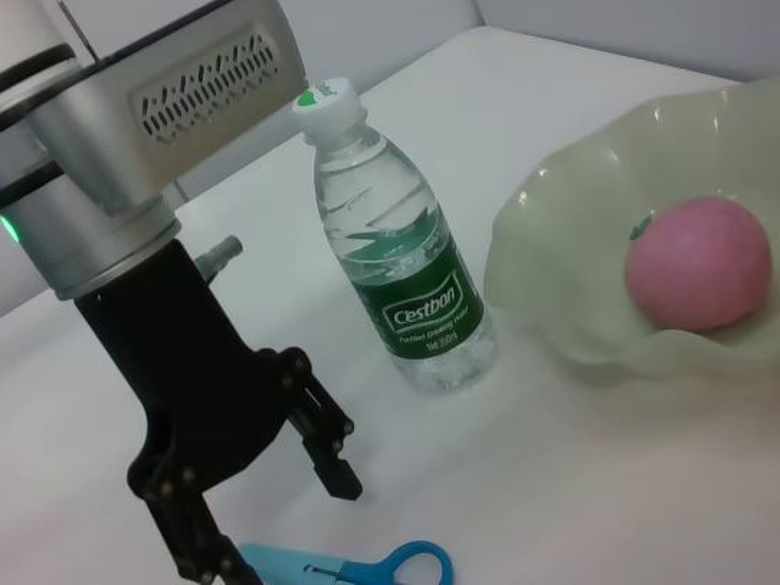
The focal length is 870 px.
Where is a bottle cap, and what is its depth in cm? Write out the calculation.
Location: (327, 109)
Opposite edges: (298, 125), (357, 94)
Size in the image = √((357 − 298)² + (125 − 94)²) = 67 px
Real size ≈ 3.1 cm
Depth = focal length × real size / size in the image = 870 × 3.1 / 67 = 40.3 cm
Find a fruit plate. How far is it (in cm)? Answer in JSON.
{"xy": [682, 147], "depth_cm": 50.3}
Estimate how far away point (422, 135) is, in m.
0.75
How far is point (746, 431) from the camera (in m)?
0.38
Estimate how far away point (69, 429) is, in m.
0.61
